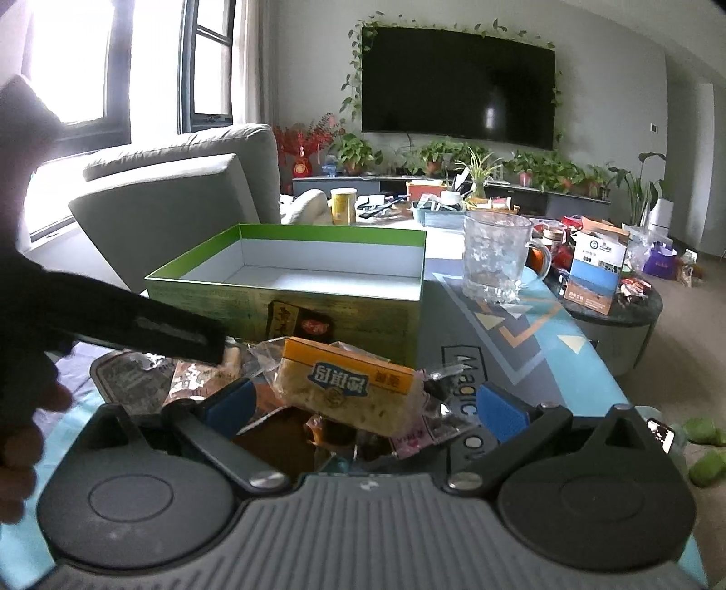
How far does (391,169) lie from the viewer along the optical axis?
2.534 m

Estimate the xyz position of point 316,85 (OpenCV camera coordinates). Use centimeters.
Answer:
(-39.4, -173.9, 228.6)

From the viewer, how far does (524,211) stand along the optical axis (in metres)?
2.451

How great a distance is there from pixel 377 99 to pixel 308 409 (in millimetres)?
2702

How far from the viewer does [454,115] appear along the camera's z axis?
2300 mm

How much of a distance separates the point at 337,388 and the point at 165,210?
0.726 meters

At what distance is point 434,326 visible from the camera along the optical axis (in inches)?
13.75

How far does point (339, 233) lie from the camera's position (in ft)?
1.487

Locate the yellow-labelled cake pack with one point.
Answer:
(345, 385)

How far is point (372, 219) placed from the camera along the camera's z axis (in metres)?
1.169

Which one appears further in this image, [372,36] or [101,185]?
[372,36]

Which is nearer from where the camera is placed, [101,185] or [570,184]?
[101,185]

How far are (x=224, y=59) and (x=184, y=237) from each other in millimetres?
2121

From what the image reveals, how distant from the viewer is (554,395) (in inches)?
9.72

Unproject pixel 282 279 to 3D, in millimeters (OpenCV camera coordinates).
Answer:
(-115, -32, 456)

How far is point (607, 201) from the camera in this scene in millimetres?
2272

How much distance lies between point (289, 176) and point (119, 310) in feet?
8.833

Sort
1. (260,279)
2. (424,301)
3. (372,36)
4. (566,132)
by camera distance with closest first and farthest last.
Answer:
(424,301), (260,279), (372,36), (566,132)
